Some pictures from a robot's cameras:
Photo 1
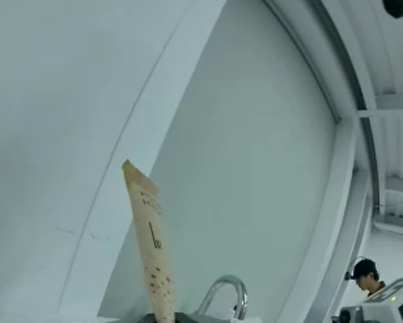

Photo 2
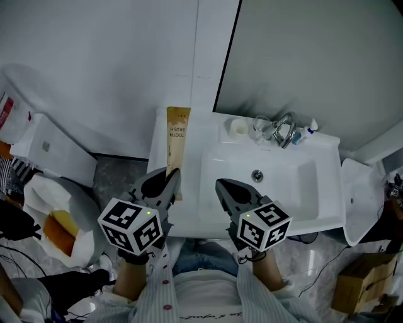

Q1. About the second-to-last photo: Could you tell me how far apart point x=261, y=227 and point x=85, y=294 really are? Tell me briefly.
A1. roughly 85.6 cm

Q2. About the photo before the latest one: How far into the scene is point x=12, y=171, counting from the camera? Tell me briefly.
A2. About 26.1 cm from the camera.

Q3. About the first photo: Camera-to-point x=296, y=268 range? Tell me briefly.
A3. Depth: 128.4 cm.

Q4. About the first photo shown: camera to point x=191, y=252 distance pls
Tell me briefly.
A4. Looks like 67.5 cm.

